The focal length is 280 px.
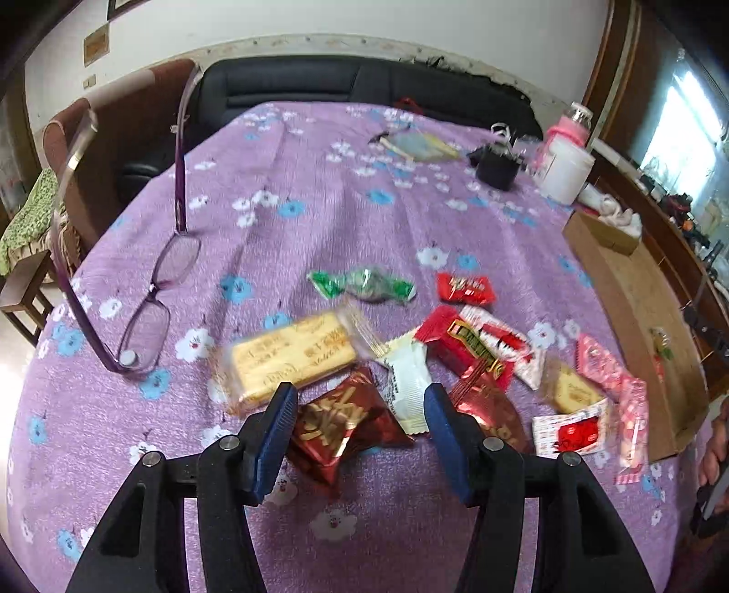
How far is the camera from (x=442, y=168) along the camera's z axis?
338 millimetres

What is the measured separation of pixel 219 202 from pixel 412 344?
8.51 inches

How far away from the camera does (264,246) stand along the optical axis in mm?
202

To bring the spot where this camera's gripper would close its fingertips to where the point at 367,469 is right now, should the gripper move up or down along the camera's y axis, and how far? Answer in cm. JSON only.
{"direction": "down", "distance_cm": 4.3}

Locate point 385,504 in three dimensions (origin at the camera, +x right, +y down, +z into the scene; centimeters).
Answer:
(1.2, 9.4, 11.5)

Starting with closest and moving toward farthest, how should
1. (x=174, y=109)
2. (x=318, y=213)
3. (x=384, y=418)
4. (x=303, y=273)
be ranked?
(x=384, y=418) → (x=303, y=273) → (x=318, y=213) → (x=174, y=109)

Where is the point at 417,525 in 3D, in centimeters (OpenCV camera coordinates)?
(2.9, 10.6, 10.9)

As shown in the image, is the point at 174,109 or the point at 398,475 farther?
the point at 174,109

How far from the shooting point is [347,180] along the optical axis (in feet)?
0.893

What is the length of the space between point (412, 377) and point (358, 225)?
14.5 centimetres

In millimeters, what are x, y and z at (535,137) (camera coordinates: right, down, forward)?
(956, -971, 1079)

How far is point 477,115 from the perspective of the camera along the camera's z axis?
1070mm

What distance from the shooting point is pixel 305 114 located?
42.1cm

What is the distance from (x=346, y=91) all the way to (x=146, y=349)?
1.372m

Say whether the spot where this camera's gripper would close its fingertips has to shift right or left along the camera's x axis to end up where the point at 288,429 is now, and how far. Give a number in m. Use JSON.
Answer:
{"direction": "left", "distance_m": 0.027}

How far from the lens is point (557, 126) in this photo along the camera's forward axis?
0.349 metres

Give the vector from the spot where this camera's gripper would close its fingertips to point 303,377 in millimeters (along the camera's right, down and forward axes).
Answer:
(-29, -2, 10)

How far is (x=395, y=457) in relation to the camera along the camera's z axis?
13.0 cm

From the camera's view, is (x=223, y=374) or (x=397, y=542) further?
(x=223, y=374)

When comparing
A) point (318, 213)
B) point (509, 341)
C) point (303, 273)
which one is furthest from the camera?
point (318, 213)

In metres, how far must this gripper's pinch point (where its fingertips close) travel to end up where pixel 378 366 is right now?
0.031

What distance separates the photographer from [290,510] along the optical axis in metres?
0.107

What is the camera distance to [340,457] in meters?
0.104

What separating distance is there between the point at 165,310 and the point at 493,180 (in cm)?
40.0

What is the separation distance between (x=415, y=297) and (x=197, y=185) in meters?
0.250

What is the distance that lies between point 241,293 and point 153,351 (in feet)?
0.235
